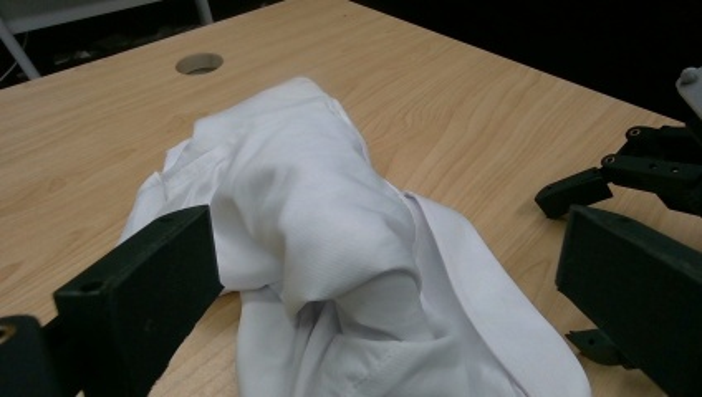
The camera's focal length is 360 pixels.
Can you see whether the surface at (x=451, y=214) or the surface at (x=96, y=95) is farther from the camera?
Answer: surface at (x=96, y=95)
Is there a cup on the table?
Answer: No, there is no cup on the table.
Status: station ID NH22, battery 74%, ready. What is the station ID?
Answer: NH22
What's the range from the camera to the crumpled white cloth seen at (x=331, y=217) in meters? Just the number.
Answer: 0.130
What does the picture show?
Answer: A crumpled white cloth lies on a light wood-grain table, with dark gripper jaws on both sides and part of another dark mechanical device at the right.
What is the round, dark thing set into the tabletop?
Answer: A hole in the table
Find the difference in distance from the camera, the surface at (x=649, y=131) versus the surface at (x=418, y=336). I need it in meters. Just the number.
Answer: 0.082
